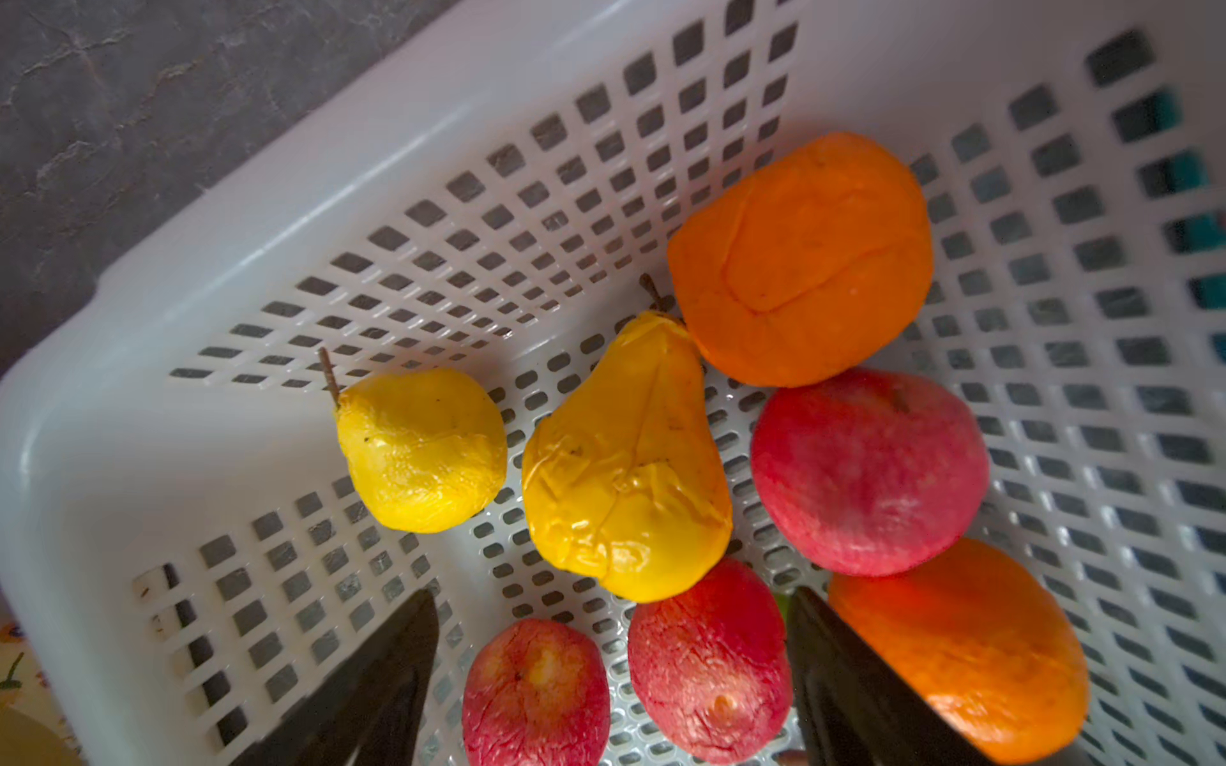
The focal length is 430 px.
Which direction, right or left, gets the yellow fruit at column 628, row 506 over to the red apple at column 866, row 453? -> right
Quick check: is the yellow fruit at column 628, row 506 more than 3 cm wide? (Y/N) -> Y
